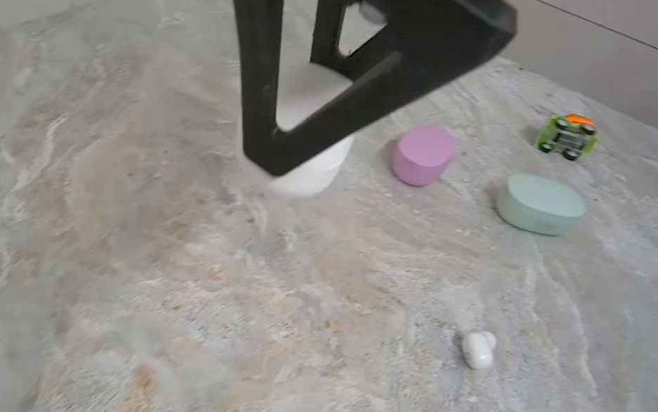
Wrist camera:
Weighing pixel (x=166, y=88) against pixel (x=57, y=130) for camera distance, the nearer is pixel (x=57, y=130).
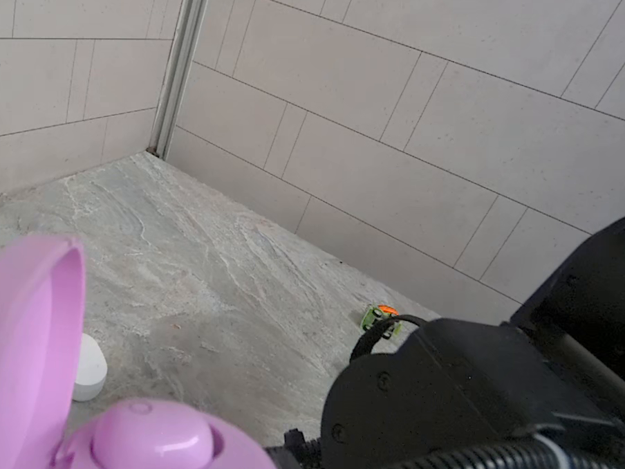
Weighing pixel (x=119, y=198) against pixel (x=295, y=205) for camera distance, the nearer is pixel (x=119, y=198).
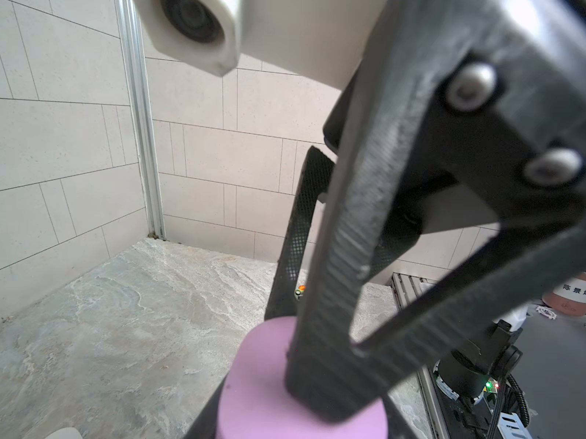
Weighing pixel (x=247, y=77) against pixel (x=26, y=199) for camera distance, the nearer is pixel (x=26, y=199).
